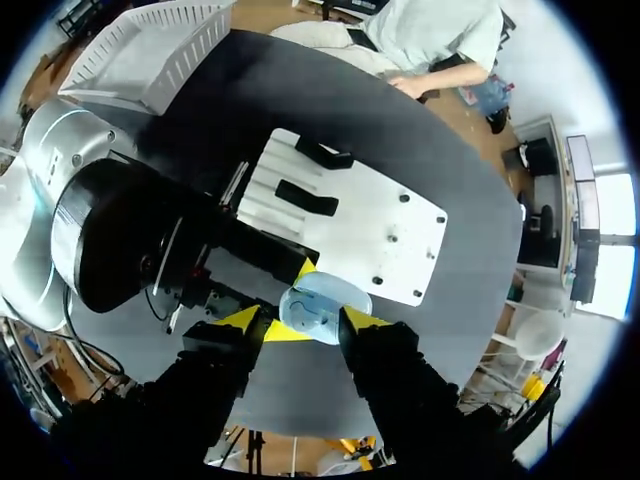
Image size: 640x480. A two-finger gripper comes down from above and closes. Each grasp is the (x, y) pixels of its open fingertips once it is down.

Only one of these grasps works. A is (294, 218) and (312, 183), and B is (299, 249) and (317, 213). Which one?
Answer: A

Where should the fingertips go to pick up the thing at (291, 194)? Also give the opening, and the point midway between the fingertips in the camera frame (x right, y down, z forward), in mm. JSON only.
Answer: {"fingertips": [[296, 217], [309, 184]], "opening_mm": 43, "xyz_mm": [-6, -38, 246]}

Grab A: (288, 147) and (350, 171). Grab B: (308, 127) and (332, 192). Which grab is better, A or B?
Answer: A

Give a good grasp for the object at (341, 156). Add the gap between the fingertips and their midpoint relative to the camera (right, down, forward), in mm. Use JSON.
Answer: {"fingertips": [[312, 180], [331, 136]], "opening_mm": 67, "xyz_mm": [17, -94, 249]}

